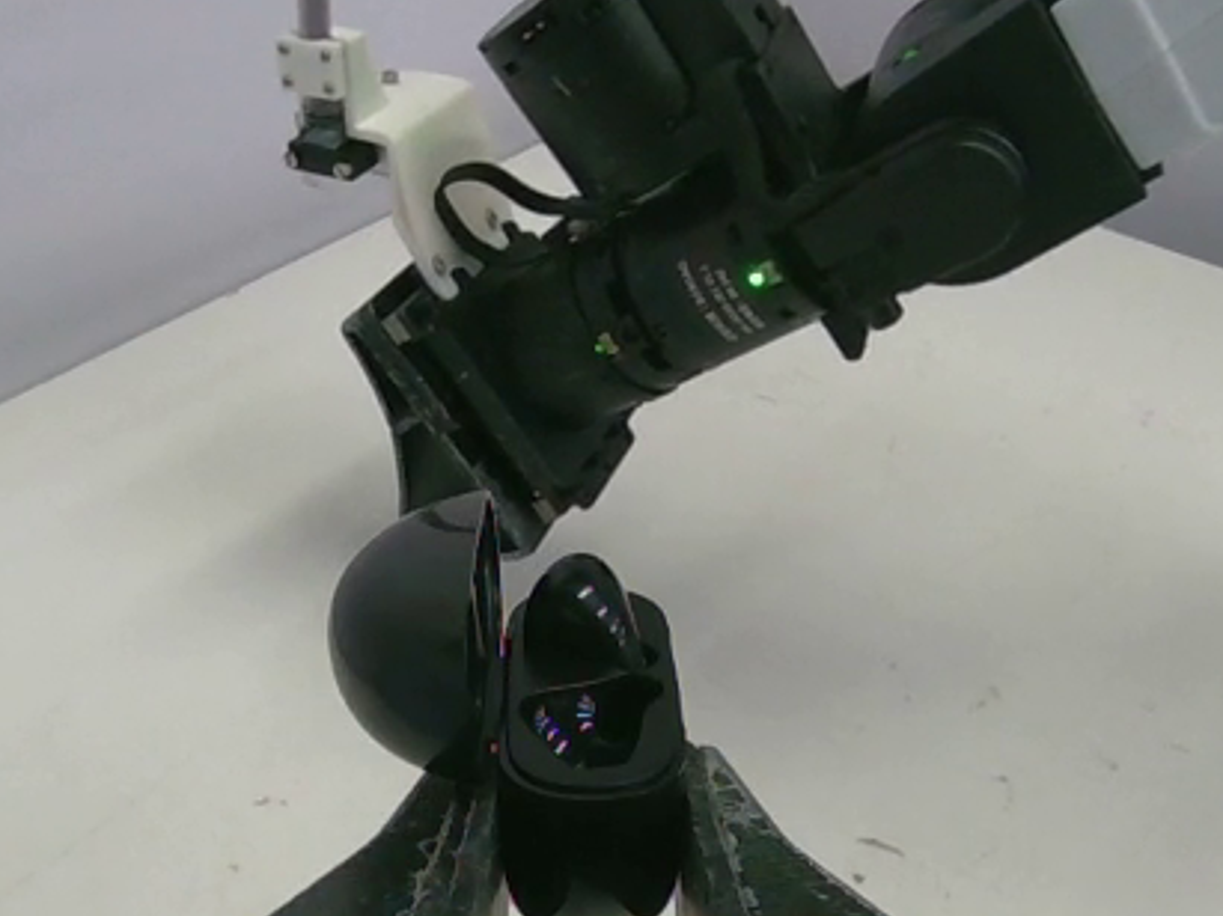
The dark glossy earbud seen at <421, 599> appears at a camera distance of 0.123 metres.
The dark glossy earbud seen at <421, 599> measures 0.018 metres across.
